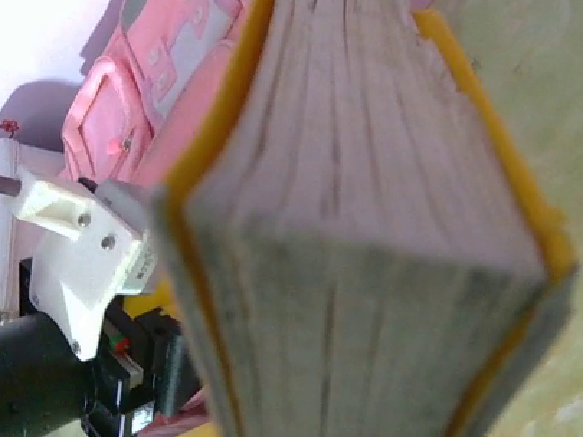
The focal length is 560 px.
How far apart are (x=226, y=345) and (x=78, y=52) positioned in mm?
611

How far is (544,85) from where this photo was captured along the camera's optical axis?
24.9 cm

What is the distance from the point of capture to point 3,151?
0.591 metres

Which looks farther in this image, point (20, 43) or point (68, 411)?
point (20, 43)

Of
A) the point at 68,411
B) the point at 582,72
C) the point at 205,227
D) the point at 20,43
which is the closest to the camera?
the point at 205,227

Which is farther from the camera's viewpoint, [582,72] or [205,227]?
[582,72]

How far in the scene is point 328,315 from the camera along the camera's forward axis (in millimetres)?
46

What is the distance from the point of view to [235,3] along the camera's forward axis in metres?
0.350

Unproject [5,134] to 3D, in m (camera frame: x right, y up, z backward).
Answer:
(-0.334, 0.098, -0.661)

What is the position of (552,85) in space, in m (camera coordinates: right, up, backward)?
(0.117, 0.060, -0.246)

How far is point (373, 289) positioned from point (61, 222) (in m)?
0.233

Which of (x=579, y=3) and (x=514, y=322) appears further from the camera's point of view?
(x=579, y=3)

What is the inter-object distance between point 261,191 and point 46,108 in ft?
2.193

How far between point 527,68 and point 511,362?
243 millimetres

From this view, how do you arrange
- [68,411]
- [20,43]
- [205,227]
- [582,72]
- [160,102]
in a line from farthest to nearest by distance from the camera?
[20,43]
[160,102]
[68,411]
[582,72]
[205,227]

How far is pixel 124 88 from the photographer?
484 millimetres

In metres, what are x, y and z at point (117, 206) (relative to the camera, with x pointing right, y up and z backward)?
(-0.076, 0.005, -0.248)

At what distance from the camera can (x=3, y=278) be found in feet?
1.761

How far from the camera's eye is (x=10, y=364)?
252 millimetres

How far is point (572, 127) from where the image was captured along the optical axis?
23.7cm

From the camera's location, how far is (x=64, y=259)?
25.9 centimetres

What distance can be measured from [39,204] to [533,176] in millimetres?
218

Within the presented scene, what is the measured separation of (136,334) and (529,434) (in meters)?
0.181
